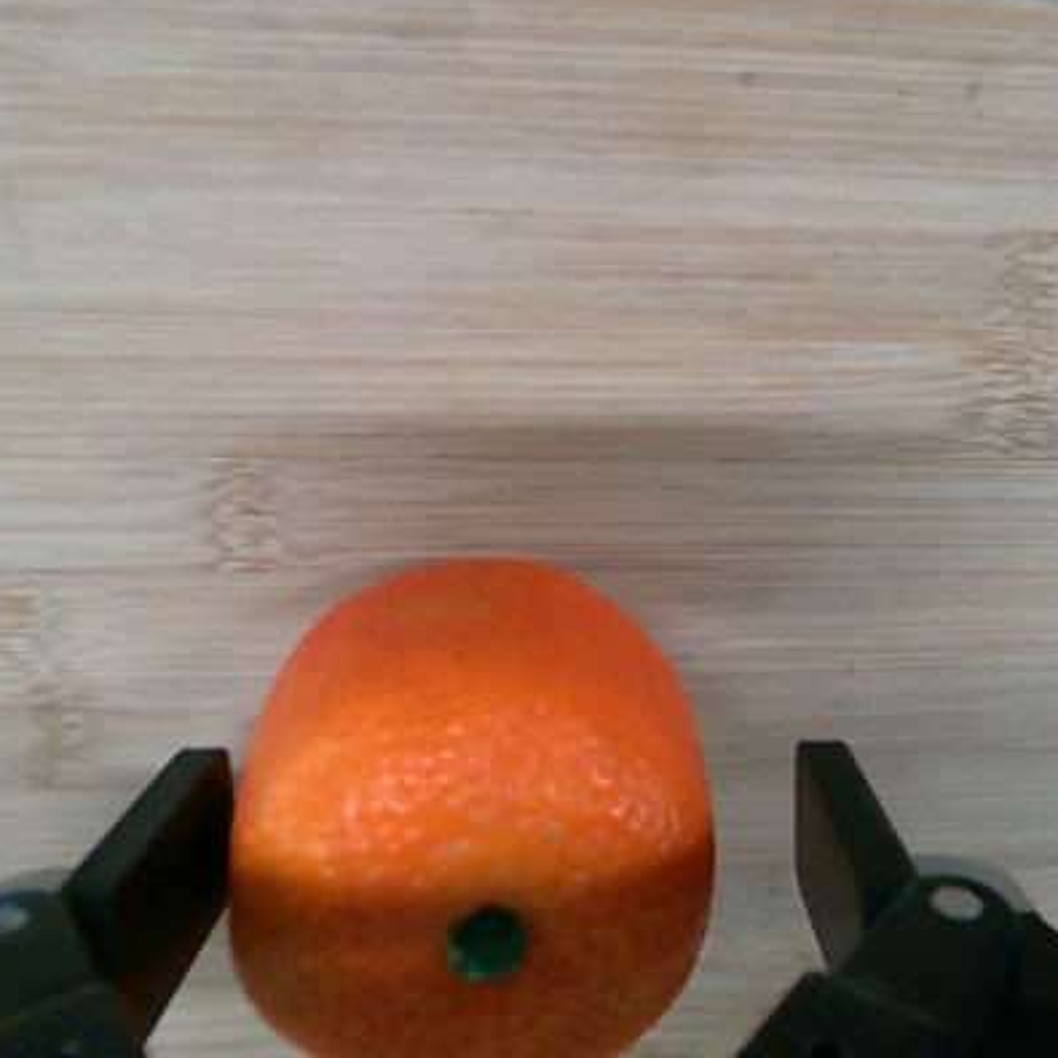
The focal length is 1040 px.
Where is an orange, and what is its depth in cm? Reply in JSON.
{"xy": [472, 837], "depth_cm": 11.5}
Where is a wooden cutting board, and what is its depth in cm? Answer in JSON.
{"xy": [180, 293], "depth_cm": 15.3}
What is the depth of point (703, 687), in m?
0.175
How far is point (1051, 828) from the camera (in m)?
0.189
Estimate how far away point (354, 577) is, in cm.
16.5
